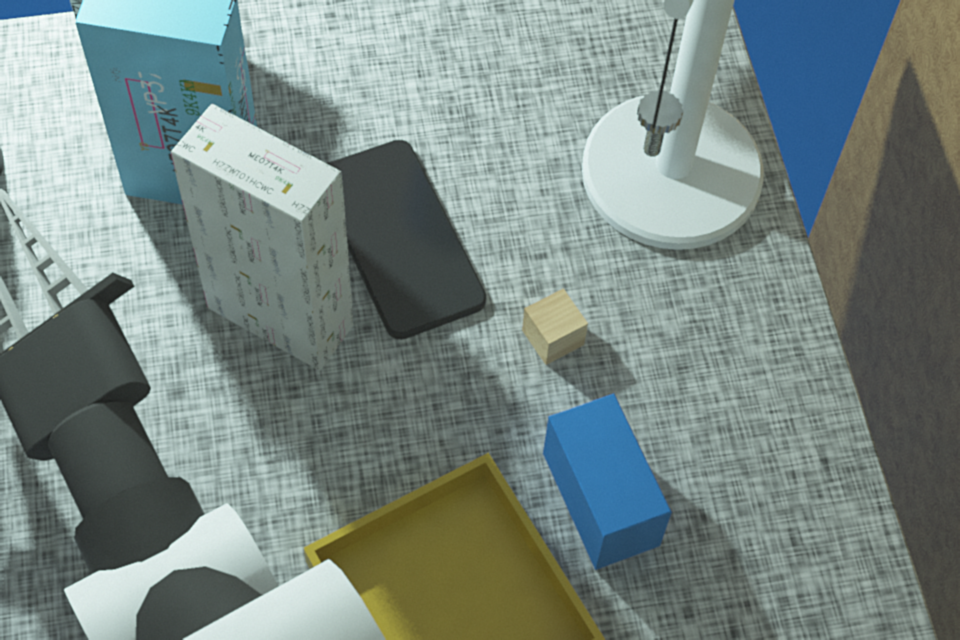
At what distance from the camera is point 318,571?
713mm

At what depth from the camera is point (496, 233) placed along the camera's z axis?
1.111 m

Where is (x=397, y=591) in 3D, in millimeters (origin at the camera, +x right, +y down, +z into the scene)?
(-50, 163, 983)

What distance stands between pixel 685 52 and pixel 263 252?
287 millimetres

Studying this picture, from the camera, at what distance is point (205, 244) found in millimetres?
995

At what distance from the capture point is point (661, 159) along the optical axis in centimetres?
111.0

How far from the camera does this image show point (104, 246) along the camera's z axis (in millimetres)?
1097

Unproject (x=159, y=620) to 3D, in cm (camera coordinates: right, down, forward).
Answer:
(-15.8, 14.8, 80.5)

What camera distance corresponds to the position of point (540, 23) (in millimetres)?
1200

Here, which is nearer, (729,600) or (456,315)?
(729,600)

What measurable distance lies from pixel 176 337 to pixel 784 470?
400mm

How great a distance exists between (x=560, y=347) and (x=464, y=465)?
10.7 cm

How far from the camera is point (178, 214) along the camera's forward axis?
1.111m

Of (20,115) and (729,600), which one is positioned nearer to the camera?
(729,600)

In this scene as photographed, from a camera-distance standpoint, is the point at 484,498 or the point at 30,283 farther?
the point at 30,283

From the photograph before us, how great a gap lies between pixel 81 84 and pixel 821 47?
4.612 feet

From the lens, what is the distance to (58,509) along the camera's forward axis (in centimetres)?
100.5
